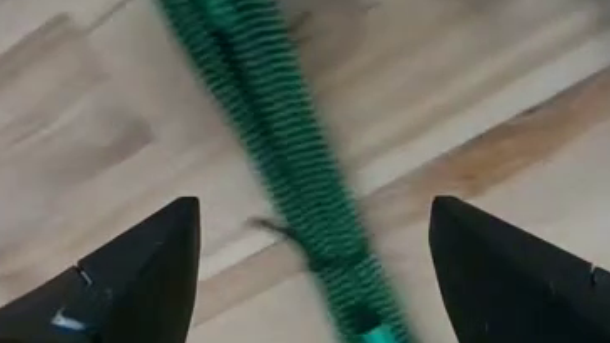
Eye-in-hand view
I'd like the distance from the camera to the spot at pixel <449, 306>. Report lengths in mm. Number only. 101
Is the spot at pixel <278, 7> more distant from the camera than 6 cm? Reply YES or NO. YES
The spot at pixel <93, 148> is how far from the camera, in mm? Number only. 159
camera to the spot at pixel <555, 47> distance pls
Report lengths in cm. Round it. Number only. 14
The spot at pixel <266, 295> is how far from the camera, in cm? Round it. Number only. 18
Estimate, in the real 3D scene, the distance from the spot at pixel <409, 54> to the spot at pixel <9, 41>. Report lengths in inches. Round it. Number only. 4
